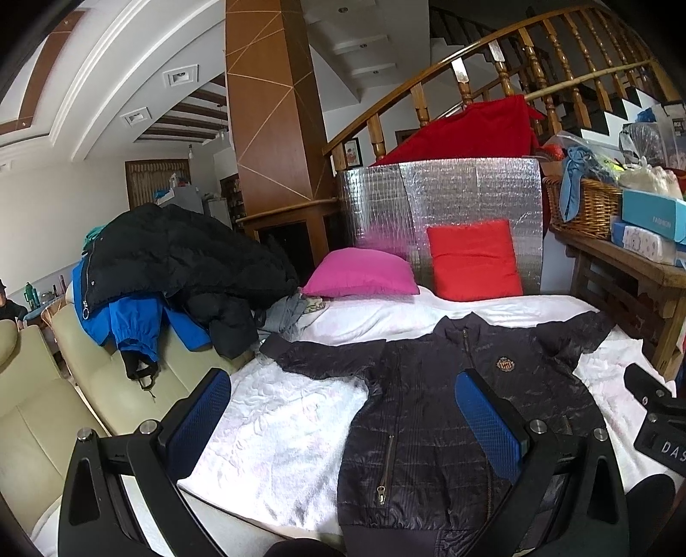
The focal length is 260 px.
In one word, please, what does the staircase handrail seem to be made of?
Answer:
Wood
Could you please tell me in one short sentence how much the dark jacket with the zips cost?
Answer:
I'm afraid I can't tell the jacket's price from the photo.
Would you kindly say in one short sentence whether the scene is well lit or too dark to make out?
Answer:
The scene is well lit, and the objects are easy to make out.
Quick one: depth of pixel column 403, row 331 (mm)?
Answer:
809
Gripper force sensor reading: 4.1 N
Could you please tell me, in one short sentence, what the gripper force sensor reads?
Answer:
The gripper force sensor reads 4.1 N.
